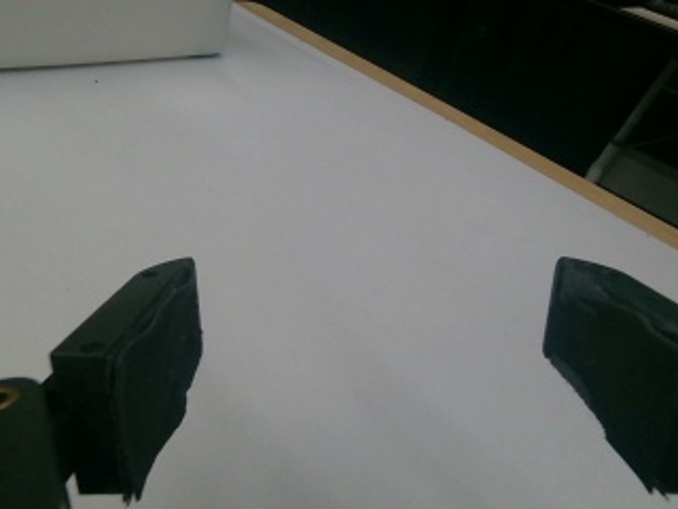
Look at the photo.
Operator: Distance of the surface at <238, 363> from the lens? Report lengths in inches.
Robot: 7.3 inches.
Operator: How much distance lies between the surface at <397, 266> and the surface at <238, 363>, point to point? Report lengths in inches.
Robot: 4.3 inches.
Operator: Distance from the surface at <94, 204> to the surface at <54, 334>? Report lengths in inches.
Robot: 3.2 inches.
